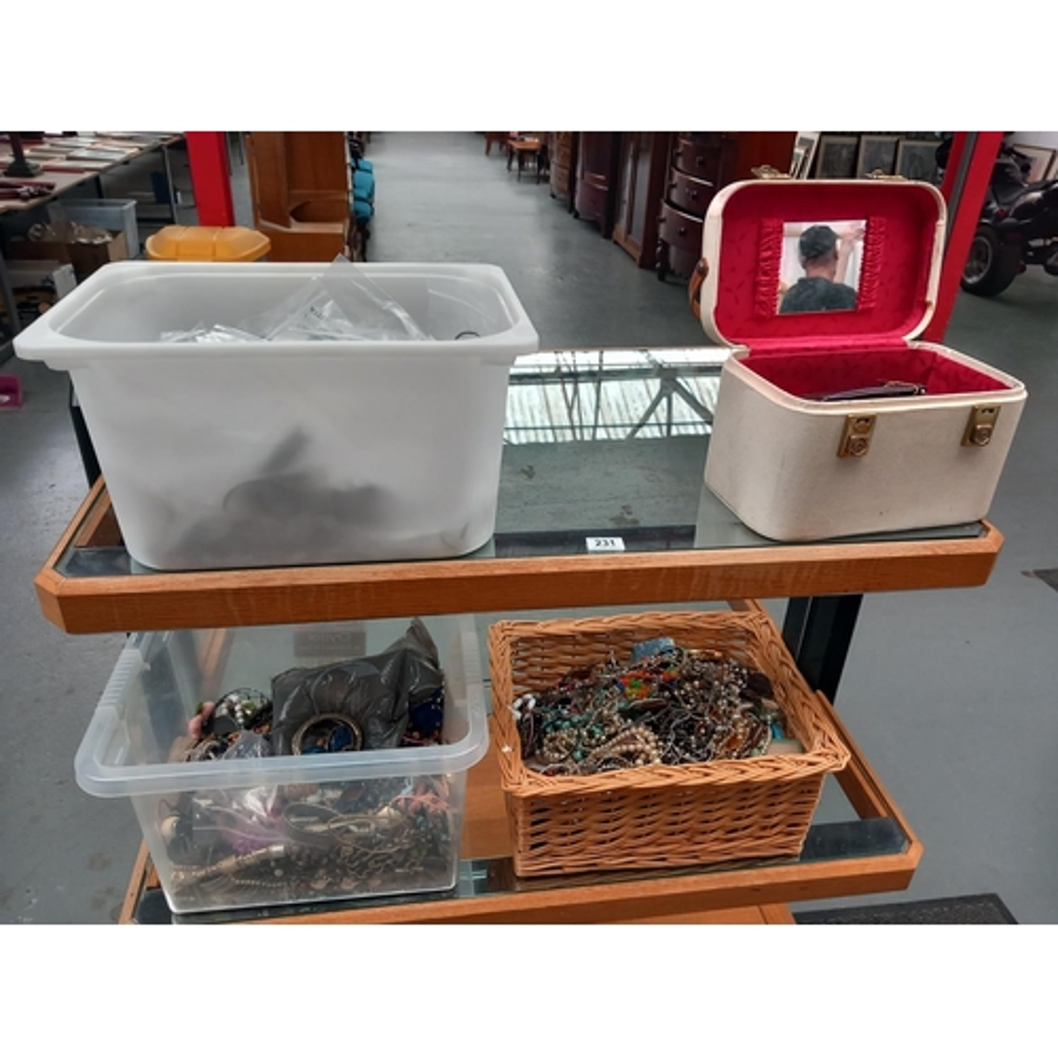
Input: Which of the two, the clear plastic storage box @ (290,415) or the vanity case lid, is further from the camera? Reply in plain English.
Output: I'd go with the vanity case lid.
Input: Which of the two, the spot at (824,240) or the spot at (405,369), is further from the camera? Reply in plain English.
Output: I'd go with the spot at (824,240).
Input: The wicker basket — depth? Report lengths in metres. Reply in plain English.
Output: Roughly 1.31 meters.
Input: How far does the spot at (345,707) lie from the point of view of this shot? Report lengths in metres. Reply in plain English.
Output: I'd estimate 1.45 meters.
Input: Let me know the depth of the spot at (479,320). Report lengths in metres. Reply in plain English.
Output: 1.28 meters.
Input: Using depth, how far is the clear plastic storage box @ (290,415) from the wicker basket @ (659,788)? Report lengths in metres. Reply in plain English.
Output: Around 0.61 meters.
